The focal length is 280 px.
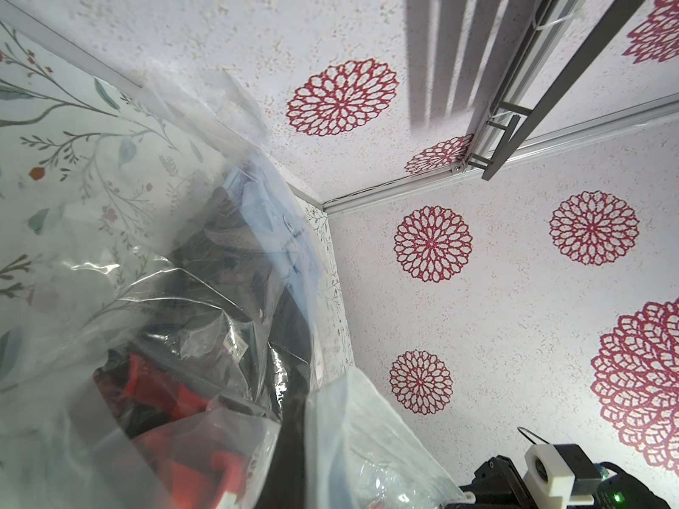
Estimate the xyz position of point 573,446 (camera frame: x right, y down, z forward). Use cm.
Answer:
(23.7, 18.3, 31.8)

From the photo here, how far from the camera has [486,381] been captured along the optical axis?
0.80 m

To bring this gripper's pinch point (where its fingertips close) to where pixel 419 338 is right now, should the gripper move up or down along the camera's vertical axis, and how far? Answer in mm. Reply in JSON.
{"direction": "down", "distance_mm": 177}

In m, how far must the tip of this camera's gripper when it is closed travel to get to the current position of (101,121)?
0.26

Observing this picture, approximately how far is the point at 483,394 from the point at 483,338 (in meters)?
0.14

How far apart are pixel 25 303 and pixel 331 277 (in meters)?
0.62

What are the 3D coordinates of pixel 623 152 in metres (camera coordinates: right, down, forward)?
(0.646, -0.219, 0.720)

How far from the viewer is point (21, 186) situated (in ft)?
0.50

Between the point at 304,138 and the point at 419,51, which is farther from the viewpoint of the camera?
the point at 304,138

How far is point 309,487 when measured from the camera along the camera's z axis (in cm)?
6.2

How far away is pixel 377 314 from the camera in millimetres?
885

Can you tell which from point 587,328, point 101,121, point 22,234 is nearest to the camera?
point 22,234

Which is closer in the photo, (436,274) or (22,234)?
(22,234)

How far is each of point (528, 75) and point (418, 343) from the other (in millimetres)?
643

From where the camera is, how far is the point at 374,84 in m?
0.40

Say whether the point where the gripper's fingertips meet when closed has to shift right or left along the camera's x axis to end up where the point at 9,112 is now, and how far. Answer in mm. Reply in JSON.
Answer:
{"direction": "left", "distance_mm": 193}

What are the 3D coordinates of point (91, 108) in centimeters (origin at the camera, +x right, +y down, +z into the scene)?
(-19.5, -10.8, 20.4)

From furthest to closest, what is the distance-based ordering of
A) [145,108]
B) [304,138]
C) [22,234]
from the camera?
[304,138] → [145,108] → [22,234]

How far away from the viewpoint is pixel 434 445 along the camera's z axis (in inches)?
33.23

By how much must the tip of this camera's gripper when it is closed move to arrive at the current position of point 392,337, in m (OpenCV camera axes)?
(0.160, 0.182, 0.778)

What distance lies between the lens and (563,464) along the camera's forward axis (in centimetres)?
29.9

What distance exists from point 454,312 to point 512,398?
0.24 m

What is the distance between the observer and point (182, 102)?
0.31m

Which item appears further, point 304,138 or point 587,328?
point 587,328

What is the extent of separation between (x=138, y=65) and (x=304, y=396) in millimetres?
323

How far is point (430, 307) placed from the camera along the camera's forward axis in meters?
0.84

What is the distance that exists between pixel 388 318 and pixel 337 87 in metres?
0.65
